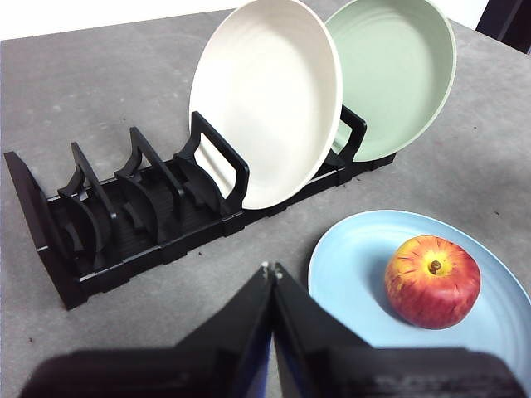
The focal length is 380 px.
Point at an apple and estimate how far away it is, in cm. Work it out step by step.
Pixel: (432, 277)
Edge pixels: (411, 323), (451, 242)
Size in the image = √((451 − 411)² + (323 − 242)²) = 90 px
Actual size ≈ 7.4 cm
Distance = focal length × actual size ÷ size in the image = 380 × 7.4 ÷ 90 = 31.2 cm
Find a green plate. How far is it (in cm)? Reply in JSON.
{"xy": [395, 45], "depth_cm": 44.0}
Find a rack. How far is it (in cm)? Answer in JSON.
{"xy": [100, 232], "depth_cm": 33.6}
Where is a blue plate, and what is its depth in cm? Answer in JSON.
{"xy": [353, 253], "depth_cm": 37.1}
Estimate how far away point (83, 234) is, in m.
0.34
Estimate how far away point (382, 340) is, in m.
0.31
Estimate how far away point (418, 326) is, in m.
0.31
